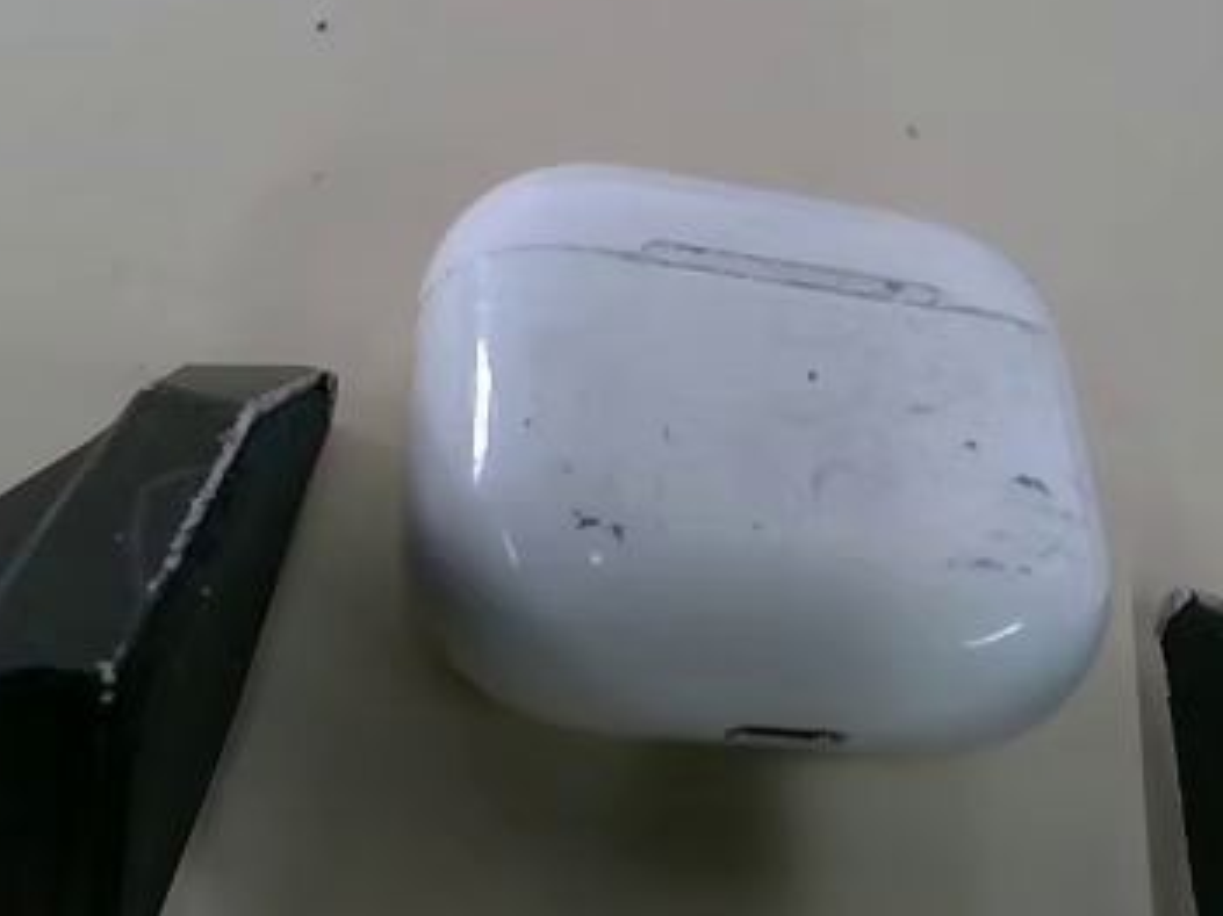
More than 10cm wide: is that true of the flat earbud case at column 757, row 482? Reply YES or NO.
NO
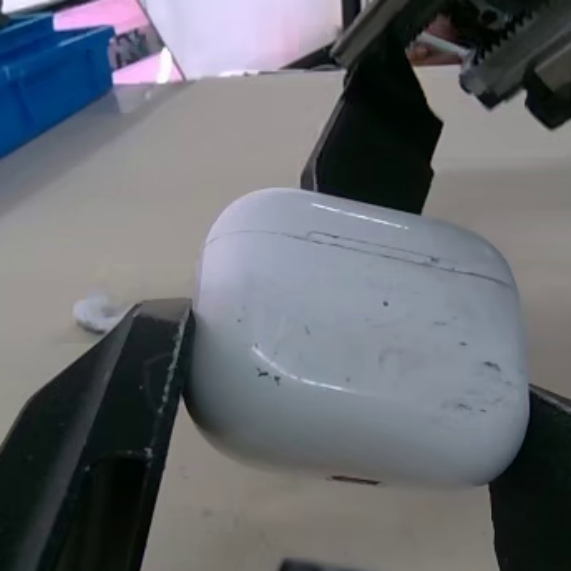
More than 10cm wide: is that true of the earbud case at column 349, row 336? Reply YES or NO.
NO
